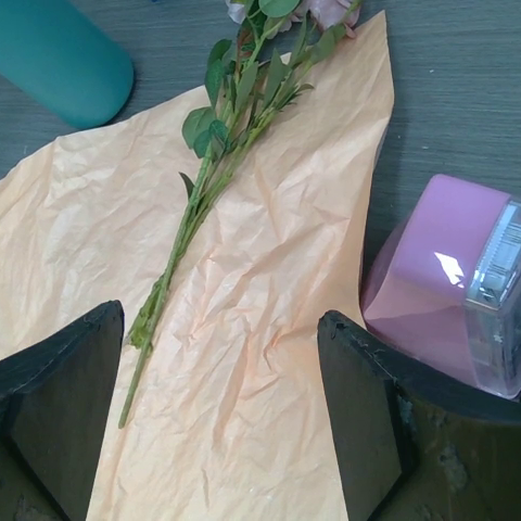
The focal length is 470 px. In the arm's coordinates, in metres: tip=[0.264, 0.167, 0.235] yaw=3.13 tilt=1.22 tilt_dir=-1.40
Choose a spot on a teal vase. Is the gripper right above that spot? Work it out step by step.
Teal vase: at (34, 37)
Spot straight below the gripper: (358, 364)
Gap right in the image ≈ -0.225 m
Gap up in the image ≈ 0.270 m
Image right, in the arm's axes = (cos(yaw), sin(yaw)) = (cos(3.13), sin(3.13)) = (-1.000, 0.012)
Image up, in the arm's axes = (-sin(yaw), cos(yaw)) = (-0.012, -1.000)
Move = gap right * image right + gap up * image up = -0.225 * (-1.000, 0.012) + 0.270 * (-0.012, -1.000) = (0.222, -0.273) m
New position = tip + move = (0.264, 0.167) + (0.222, -0.273) = (0.486, -0.106) m
Distance to move = sqrt(0.222^2 + (-0.273)^2) = 0.352 m
Lined up (within 0.02 m)? 0.352 >= 0.02, so no
